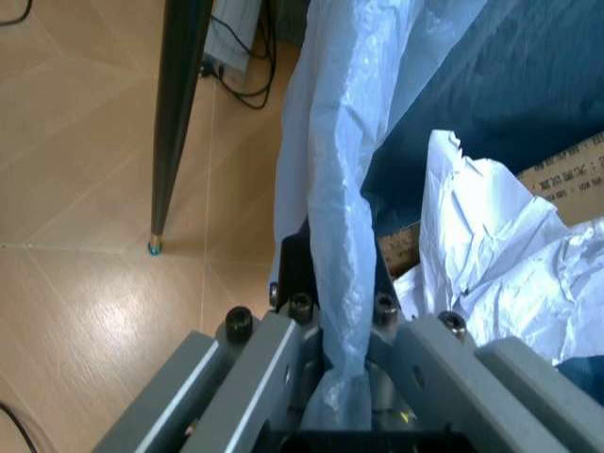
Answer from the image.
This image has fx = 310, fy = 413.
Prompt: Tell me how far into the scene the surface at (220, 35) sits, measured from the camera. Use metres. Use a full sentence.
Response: The estimated depth of the surface at (220, 35) from the camera is 0.911 m.

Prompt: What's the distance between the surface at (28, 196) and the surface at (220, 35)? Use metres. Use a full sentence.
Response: The Euclidean distance from the surface at (28, 196) to the surface at (220, 35) measures 0.580 m.

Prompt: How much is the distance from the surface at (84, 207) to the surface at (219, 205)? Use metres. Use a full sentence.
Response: Between the surface at (84, 207) and the surface at (219, 205), the distance is 0.317 m.

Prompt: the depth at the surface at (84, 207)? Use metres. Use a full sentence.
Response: The z-distance from the camera to the surface at (84, 207) is 0.725 m.

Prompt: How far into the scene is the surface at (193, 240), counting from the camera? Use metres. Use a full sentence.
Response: The distance from the camera to the surface at (193, 240) is 0.803 m.

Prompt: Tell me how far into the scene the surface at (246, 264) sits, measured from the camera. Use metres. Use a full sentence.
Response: The surface at (246, 264) has a depth from the camera of 0.841 m.

